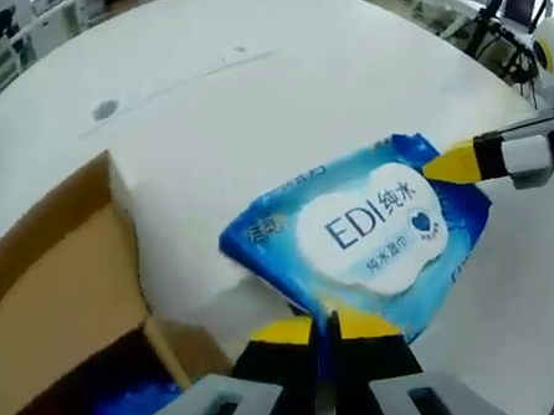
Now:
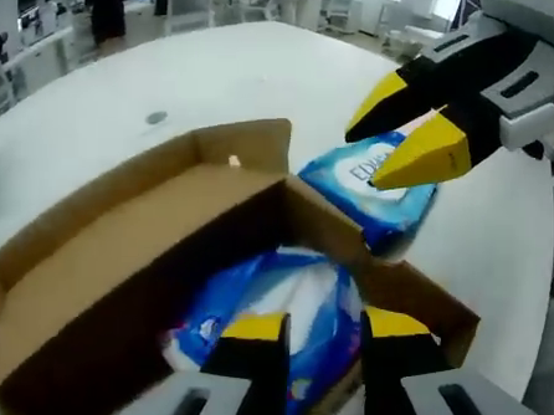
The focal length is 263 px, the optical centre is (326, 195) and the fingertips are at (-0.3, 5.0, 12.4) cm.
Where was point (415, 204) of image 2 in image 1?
[427, 297]
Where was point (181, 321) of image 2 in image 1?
out of view
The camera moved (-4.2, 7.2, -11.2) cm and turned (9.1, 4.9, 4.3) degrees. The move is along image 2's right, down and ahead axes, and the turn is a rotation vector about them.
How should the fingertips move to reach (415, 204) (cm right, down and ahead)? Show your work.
Match in image 1: (427, 297)
Lens distortion: large, but it mostly cancels out here
Corrected for the turn = (427, 297) rotated by (-9.1, -4.9, -4.3) degrees = (418, 337)
Shift in y = 337 - 204 = 133 px
Pixels from centre = 337 - 195 = 142 px
Depth = (focal length * move down - pixels from centre * move ahead) / shift = (263 * 7.2 - 142 * (-11.2)) / 133 = (1893.6 - (-1590.4)) / 133 = 3484 / 133 = 26.2 cm
Right of the camera: about 9.2 cm
Down from the camera: about 0.9 cm
Offset = (right, down, depth) - fingertips = (9.2, 0.9, 26.2) - (-0.3, 5.0, 12.4) = (9.5, -4.1, 13.8) cm
Between the fingers? no
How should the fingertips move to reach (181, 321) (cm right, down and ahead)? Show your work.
Match in image 1: out of view, so can't triangulate
Estimated depth: about 13.1 cm
Right of the camera: about -9.0 cm
Down from the camera: about 7.8 cm
Offset = (right, down, depth) - fingertips = (-9.0, 7.8, 13.1) - (-0.3, 5.0, 12.4) = (-8.7, 2.8, 0.7) cm
Between the fingers? no
